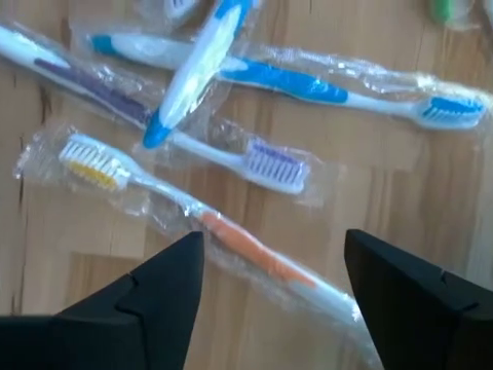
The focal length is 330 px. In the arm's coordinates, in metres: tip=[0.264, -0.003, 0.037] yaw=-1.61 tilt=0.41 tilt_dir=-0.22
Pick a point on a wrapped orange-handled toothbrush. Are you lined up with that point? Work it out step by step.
Wrapped orange-handled toothbrush: at (248, 250)
Going straight down, the gripper lands at: (265, 229)
Error right in the picture ≈ -0.008 m
Error up in the picture ≈ -0.009 m
Picture right, in the arm's axes = (cos(yaw), sin(yaw)) = (cos(-1.61), sin(-1.61)) = (-0.039, -0.999)
Picture up, in the arm's axes = (-sin(yaw), cos(yaw)) = (0.999, -0.039)
Move = error right × picture right + error up × picture up = -0.008 × (-0.039, -0.999) + (-0.009) × (0.999, -0.039) = (-0.009, 0.008) m
Target = tip + move = (0.264, -0.003) + (-0.009, 0.008) = (0.255, 0.005) m
Distance to move = √((-0.009)² + 0.008²) = 0.012 m
Lined up (within 0.02 m)? 0.012 < 0.02, so yes
